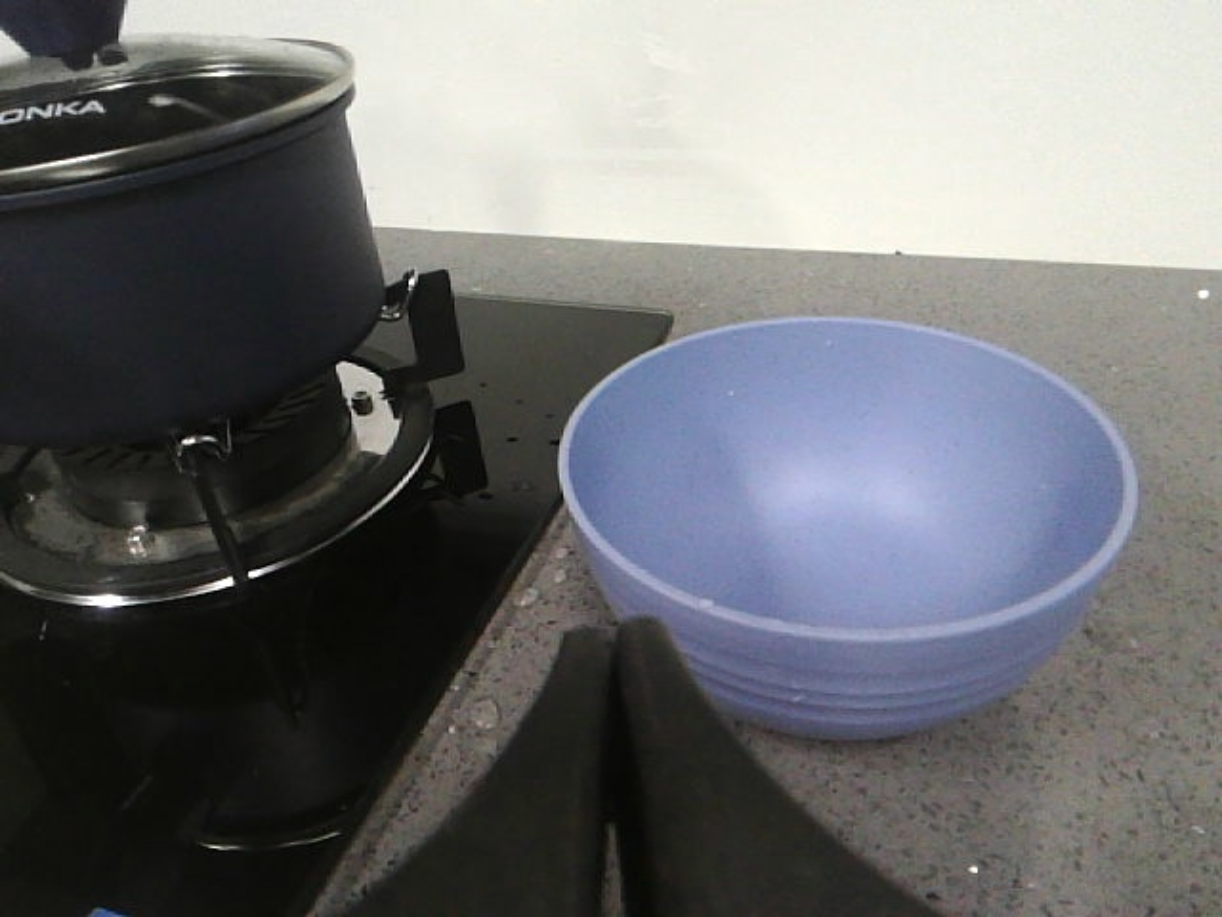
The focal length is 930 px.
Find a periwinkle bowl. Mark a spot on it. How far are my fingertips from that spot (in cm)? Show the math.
Where the fingertips would meet: pixel (623, 692), depth ~ 11.7 cm
Periwinkle bowl: pixel (850, 507), depth ~ 32.1 cm
Forward = object depth - fingertip depth = 32.1 - 11.7 = 20.4 cm
Right of the fingertips ~ 7.9 cm
Down from the fingertips ~ -0.8 cm
Distance = sqrt(forward**2 + right**2 + down**2) = sqrt(20.4**2 + 7.9**2 + (-0.8)**2) = 21.9 cm
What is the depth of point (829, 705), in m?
0.211
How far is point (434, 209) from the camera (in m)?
0.628
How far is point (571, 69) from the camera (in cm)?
54.8
